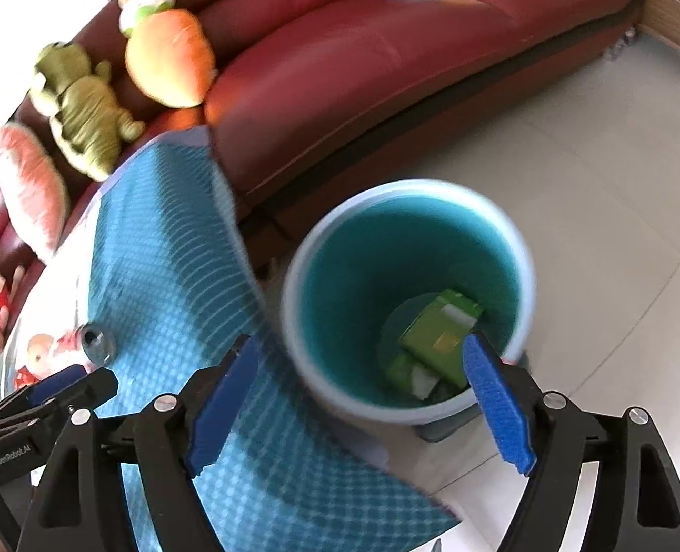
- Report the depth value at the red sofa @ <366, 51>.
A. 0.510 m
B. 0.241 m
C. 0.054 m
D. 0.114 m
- A
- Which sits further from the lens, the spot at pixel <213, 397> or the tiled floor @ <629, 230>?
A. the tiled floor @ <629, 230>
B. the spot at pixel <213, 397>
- A
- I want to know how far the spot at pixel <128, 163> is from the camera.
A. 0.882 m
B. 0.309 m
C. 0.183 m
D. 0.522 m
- D
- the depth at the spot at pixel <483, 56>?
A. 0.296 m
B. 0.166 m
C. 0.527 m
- C
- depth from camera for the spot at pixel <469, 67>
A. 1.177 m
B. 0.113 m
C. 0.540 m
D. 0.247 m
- C
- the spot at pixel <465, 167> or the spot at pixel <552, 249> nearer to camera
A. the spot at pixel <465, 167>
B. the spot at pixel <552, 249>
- B
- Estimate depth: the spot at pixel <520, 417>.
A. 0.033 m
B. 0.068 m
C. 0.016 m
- B
